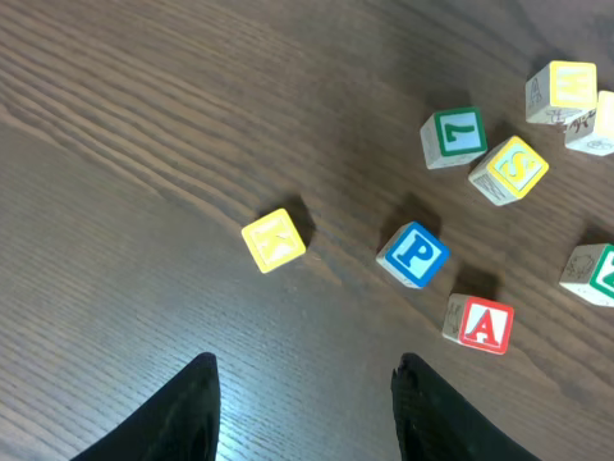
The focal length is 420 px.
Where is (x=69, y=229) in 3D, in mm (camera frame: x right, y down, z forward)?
(-161, 0, 278)

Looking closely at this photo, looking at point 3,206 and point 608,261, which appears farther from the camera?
point 3,206

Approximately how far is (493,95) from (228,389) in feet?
0.891

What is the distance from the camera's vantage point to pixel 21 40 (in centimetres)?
29.1

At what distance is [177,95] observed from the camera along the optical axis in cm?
28.9

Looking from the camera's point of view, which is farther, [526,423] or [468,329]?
[526,423]

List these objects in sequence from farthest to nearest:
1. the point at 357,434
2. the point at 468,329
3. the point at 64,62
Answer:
1. the point at 64,62
2. the point at 357,434
3. the point at 468,329

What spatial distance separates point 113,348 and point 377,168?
0.702 feet

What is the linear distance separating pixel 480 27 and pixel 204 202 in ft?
0.765

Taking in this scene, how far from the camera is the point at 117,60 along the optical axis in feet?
0.955

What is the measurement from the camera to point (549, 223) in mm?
285

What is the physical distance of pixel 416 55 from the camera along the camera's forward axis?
11.63 inches

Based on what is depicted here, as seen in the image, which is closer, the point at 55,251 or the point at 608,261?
the point at 608,261

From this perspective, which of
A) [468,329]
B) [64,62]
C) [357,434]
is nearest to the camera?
[468,329]

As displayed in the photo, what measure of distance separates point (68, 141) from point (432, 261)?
0.256 m

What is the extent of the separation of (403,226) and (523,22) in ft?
0.588

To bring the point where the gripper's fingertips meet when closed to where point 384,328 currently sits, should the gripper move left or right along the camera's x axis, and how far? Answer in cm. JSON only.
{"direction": "right", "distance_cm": 5.3}

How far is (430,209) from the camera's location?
0.284 meters

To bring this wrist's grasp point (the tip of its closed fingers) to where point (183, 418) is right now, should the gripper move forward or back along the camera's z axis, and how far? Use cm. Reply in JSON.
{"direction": "back", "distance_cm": 2.5}

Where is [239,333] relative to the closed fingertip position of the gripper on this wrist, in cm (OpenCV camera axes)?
(-4.3, 3.4, 17.8)

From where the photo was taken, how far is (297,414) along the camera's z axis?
0.883 feet

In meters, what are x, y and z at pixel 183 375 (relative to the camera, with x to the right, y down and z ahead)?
(-0.024, 0.028, 0.081)

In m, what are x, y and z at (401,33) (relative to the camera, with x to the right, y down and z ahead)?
(0.067, -0.140, 0.297)

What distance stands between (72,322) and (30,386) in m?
0.049

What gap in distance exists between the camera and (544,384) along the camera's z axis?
0.274 meters

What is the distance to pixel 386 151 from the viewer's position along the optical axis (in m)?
0.288

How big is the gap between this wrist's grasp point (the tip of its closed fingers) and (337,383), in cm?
19.0
